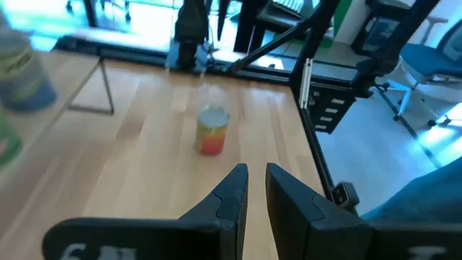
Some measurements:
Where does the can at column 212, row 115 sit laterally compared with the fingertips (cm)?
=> Should be 5.3 cm to the left.
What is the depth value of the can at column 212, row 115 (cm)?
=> Around 47.9 cm.
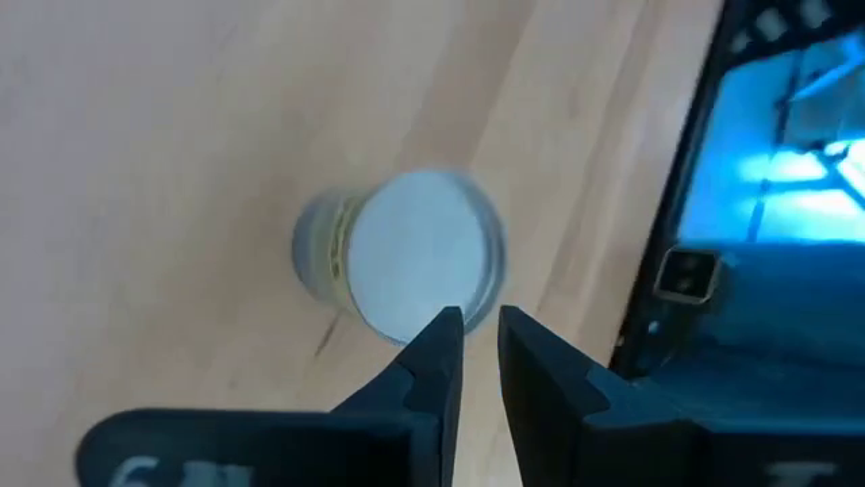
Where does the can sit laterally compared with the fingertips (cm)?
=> Should be 2.4 cm to the left.
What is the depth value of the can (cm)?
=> Around 15.9 cm.
